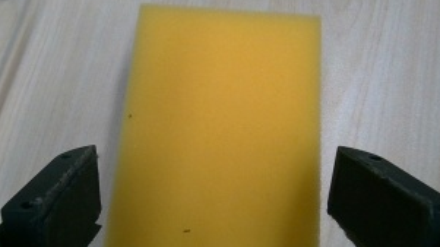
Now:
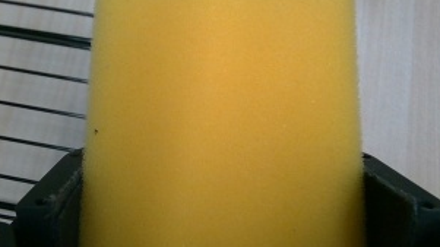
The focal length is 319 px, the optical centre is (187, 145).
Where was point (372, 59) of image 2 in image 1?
[220, 2]
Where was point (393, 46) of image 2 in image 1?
out of view
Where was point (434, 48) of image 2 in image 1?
out of view
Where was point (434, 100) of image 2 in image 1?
hidden
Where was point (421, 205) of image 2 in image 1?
on the gripper
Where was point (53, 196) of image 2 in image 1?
on the gripper
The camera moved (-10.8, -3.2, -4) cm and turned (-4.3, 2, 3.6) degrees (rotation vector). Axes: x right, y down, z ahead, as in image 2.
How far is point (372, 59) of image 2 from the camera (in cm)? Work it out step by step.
Same point in image 1: (220, 2)
Lens distortion: small
Corrected for the turn = (220, 2) rotated by (4.3, -2, -3.6) degrees = (200, -29)
Parallax in x = 200 - 372 = -172 px
Pixels from centre = 200 - 187 = 13 px
Depth = (focal length * move right - pixels from centre * move ahead) / parallax = (319 * (-10.8) - 13 * (-4)) / (-172) = (-3445.2 - (-52)) / (-172) = -3393.2 / (-172) = 19.7 cm
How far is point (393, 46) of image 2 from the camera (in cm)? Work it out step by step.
Same point in image 1: out of view, so can't triangulate
Depth ~ 19.7 cm
